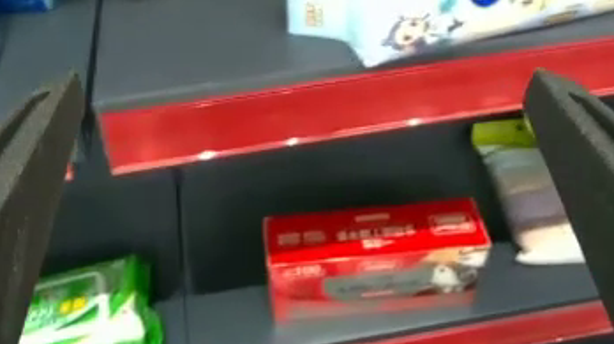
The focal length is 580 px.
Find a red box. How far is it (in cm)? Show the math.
Position in the image: (383, 258)
Edges: (269, 269), (487, 248)
Size in the image = √((487 - 269)² + (269 - 248)²) = 219 px
True size ≈ 22.9 cm
Distance = focal length × true size / size in the image = 580 × 22.9 / 219 = 60.6 cm
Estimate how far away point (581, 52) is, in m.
0.382
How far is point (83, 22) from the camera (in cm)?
43.0
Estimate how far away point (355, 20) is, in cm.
37.5
